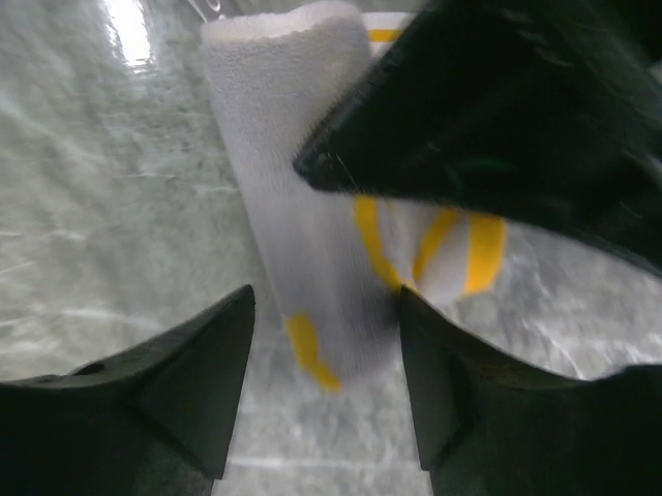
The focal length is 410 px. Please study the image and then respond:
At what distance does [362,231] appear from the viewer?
14.6cm

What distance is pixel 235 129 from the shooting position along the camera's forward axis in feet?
0.416

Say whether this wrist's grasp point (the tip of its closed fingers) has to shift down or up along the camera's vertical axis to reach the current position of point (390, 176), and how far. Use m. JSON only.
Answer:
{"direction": "up", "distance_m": 0.038}

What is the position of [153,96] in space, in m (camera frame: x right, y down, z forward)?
(-0.069, -0.055, 0.150)

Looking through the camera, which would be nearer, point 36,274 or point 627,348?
point 36,274

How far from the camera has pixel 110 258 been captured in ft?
0.558

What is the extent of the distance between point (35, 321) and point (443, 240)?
0.591 feet

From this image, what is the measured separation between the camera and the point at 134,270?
174 mm

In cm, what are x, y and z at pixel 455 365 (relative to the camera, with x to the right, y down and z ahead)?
(2.3, 2.3, 7.9)

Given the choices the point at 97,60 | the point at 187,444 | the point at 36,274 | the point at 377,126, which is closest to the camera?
the point at 187,444

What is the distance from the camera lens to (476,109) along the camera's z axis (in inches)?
3.63

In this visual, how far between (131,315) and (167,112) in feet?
0.300

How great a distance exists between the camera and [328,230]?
14.2 cm

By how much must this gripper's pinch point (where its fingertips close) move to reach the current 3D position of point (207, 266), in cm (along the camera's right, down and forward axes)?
(-5.3, -1.0, 2.9)

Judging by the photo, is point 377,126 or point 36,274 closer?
point 377,126

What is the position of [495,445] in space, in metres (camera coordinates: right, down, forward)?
(0.022, 0.029, 0.058)

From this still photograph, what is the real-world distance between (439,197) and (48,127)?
0.468ft

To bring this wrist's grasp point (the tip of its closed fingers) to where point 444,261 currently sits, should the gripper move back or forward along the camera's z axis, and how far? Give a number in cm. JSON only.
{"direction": "forward", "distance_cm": 2.7}

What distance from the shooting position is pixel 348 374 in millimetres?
162

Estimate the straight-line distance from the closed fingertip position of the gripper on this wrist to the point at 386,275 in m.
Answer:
0.025

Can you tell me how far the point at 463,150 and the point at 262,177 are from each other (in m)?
0.065

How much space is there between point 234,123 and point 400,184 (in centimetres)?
5.5

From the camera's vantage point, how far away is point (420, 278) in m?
0.180

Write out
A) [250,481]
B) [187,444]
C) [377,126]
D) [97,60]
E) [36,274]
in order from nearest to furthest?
[187,444]
[377,126]
[97,60]
[36,274]
[250,481]

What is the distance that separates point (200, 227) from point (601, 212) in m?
0.143

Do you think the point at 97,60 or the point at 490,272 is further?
the point at 490,272

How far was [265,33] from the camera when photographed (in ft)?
0.368
